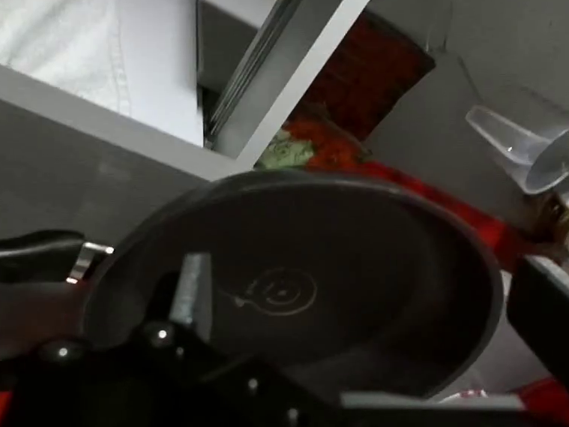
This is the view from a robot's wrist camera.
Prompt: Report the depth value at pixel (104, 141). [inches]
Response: 13.4 in.

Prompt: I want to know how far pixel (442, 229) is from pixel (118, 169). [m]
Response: 0.216 m.

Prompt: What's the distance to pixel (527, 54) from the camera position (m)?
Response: 0.543 m.

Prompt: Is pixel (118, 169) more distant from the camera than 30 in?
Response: No.

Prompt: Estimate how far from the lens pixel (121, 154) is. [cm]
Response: 34.8 cm.

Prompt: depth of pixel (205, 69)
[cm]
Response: 64.4 cm.

